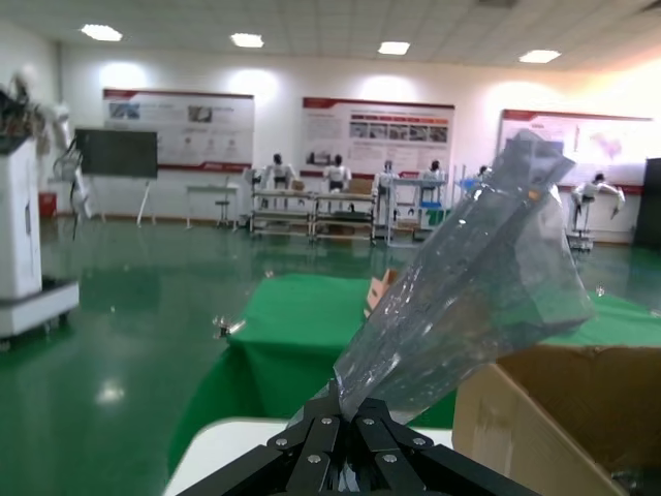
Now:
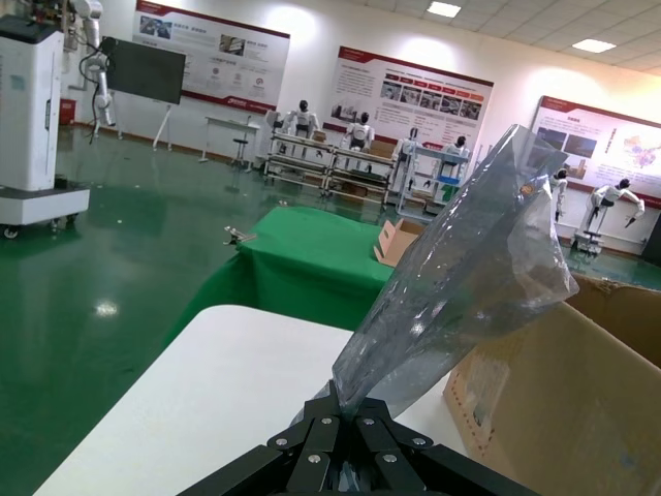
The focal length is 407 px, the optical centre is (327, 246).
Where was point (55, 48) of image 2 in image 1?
[28, 155]
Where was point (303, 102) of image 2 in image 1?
[276, 156]
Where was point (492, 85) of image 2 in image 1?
[453, 107]
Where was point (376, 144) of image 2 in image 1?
[354, 182]
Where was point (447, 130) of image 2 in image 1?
[420, 157]
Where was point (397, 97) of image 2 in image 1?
[366, 135]
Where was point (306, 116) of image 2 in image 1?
[281, 168]
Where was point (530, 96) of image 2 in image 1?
[491, 112]
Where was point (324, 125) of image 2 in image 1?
[301, 173]
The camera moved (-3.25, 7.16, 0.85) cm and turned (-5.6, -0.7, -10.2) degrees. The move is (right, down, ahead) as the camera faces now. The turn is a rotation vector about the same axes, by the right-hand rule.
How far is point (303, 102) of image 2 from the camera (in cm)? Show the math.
Same point in image 1: (276, 156)
Lens distortion: small
Corrected for the turn = (276, 156) rotated by (5.6, 0.7, 10.2) degrees = (300, 106)
Parallax in y = 106 - 102 = 4 px, too small to triangulate
Depth by eye ≈ 763.7 cm
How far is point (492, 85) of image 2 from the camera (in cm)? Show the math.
Same point in image 1: (453, 107)
Lens distortion: small
Corrected for the turn = (453, 107) rotated by (5.6, 0.7, 10.2) degrees = (490, 87)
Parallax in x = 490 - 492 = -2 px, too small to triangulate
Depth by eye ≈ 828.5 cm
